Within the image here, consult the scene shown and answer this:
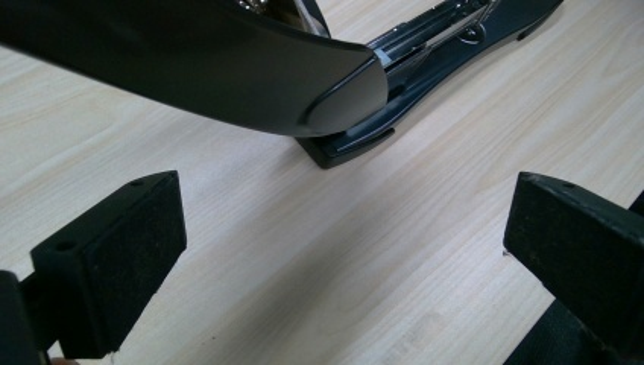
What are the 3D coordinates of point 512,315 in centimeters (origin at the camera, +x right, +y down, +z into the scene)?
(10.0, 6.9, 17.1)

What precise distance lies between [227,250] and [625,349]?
0.491ft

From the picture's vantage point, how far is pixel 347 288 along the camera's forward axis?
16.8cm

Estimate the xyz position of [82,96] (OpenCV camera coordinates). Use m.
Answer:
(-0.140, -0.050, 0.191)

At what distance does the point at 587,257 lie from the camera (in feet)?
0.231

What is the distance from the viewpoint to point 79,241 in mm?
59

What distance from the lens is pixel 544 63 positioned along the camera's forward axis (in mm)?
236

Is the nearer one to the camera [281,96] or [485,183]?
[281,96]

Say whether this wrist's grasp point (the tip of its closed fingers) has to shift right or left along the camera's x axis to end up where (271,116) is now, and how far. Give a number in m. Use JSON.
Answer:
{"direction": "left", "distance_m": 0.025}

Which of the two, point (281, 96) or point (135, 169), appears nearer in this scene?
point (281, 96)

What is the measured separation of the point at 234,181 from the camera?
18.1 centimetres

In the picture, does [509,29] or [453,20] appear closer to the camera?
[453,20]

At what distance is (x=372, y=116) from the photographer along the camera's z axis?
0.188m

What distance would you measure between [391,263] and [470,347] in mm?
55

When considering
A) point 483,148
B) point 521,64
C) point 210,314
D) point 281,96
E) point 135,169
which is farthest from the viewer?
point 521,64

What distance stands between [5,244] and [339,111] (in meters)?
0.173

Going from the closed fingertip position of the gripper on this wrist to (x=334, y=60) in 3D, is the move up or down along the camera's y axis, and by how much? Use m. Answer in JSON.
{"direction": "up", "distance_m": 0.038}

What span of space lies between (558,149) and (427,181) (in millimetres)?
95

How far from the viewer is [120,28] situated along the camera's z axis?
0.055m

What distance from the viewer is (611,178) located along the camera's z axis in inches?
8.17

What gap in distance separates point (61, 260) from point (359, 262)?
0.137 metres

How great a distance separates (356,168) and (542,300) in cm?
12.3

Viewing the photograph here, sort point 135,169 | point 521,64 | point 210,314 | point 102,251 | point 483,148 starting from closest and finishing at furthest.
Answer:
point 102,251, point 210,314, point 135,169, point 483,148, point 521,64

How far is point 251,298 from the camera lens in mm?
161

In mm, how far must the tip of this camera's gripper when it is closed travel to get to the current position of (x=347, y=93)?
35

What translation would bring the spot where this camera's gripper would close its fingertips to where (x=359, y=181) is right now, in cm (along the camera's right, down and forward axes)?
(1.1, -0.3, 7.7)

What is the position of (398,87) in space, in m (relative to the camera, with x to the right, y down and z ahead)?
(0.045, -0.056, 0.195)
